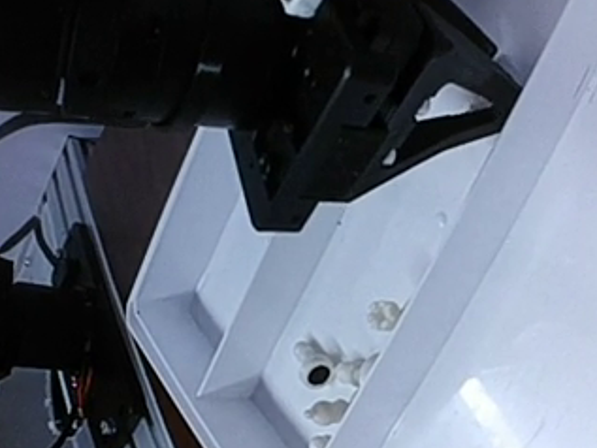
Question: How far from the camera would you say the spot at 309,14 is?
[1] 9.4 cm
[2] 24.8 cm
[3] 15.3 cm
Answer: 3

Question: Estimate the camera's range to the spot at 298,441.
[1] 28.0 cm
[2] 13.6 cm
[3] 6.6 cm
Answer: 1

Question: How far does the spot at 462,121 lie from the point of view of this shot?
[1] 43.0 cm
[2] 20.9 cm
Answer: 2

